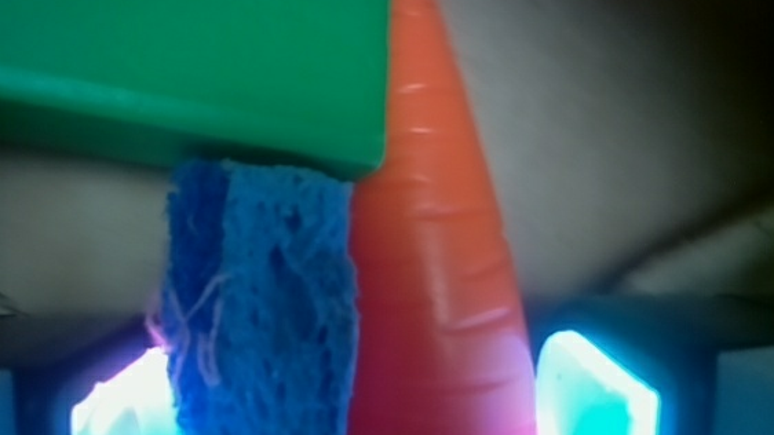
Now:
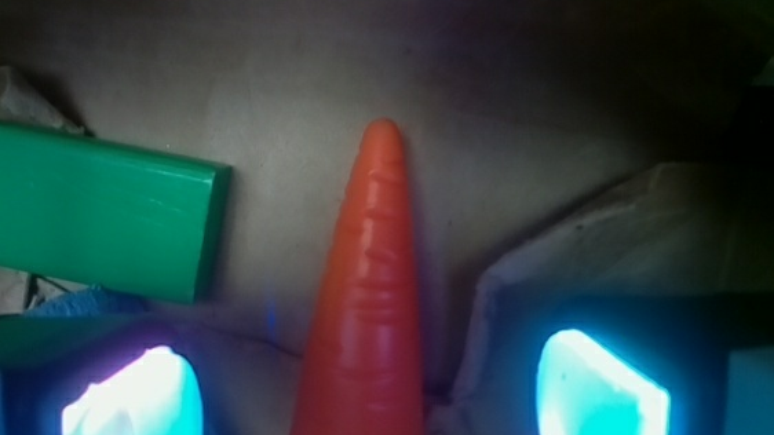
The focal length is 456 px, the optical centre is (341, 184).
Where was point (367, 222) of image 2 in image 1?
moved
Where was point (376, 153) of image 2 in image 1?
moved
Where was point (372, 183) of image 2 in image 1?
moved
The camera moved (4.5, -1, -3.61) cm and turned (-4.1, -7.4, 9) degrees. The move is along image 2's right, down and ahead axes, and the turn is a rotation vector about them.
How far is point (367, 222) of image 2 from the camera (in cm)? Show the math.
Match in image 1: it moved, so can't triangulate
Estimated depth ~ 8.9 cm
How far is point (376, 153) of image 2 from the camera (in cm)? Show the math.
Match in image 1: it moved, so can't triangulate
Estimated depth ~ 9.3 cm
